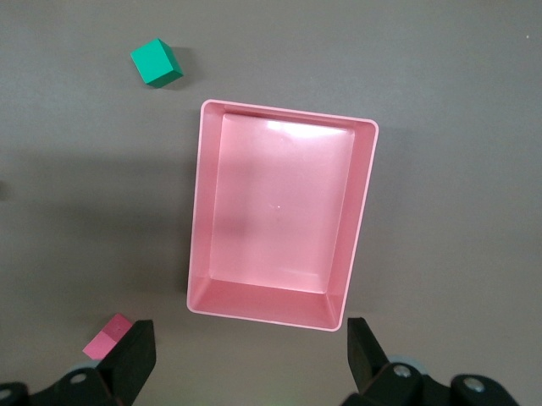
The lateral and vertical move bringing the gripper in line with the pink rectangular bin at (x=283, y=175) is 3.2 cm to the right and 6.2 cm up.
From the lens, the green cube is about 48.2 cm away.
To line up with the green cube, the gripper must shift left.
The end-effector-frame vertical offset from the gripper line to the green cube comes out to 23.3 cm up.
